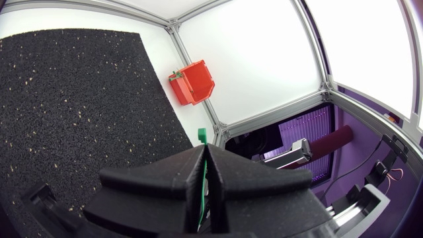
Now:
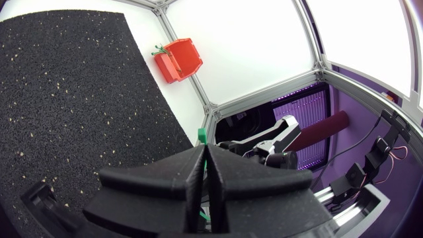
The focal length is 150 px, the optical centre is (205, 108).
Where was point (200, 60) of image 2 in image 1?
[212, 82]
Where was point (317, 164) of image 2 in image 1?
[321, 178]
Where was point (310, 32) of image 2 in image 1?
[318, 52]
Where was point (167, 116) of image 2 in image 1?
[182, 139]
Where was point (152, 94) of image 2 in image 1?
[168, 118]
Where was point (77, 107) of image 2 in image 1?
[100, 135]
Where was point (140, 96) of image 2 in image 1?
[158, 121]
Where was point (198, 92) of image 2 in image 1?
[208, 112]
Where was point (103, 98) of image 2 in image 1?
[125, 126]
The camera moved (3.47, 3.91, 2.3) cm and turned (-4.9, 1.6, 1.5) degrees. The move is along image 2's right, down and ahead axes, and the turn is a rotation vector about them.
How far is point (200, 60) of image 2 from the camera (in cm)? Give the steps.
In image 1: (212, 82)
Lens distortion: small
With the camera's turn undone = (212, 82) rotated by (4.9, -1.6, -1.5) degrees = (207, 68)
Shift in y = 68 - 60 = 8 px, too small to triangulate
Depth: about 70.7 cm
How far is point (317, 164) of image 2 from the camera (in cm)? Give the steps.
In image 1: (321, 178)
Lens distortion: too large to triangulate
Depth: about 294.6 cm
